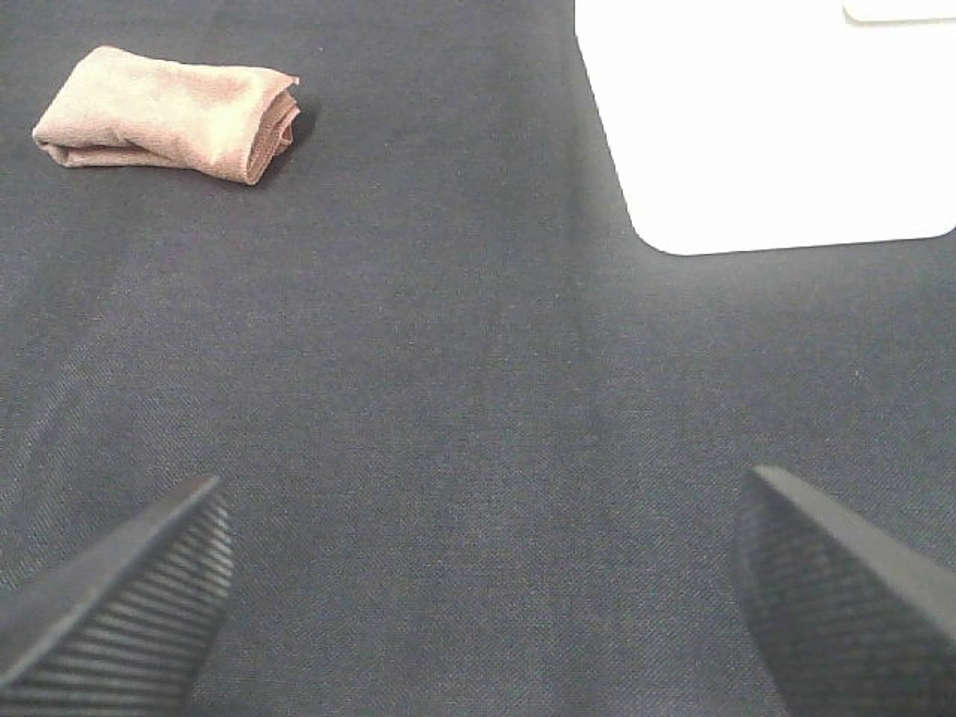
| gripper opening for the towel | 7.9 centimeters |
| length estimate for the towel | 16.8 centimeters |
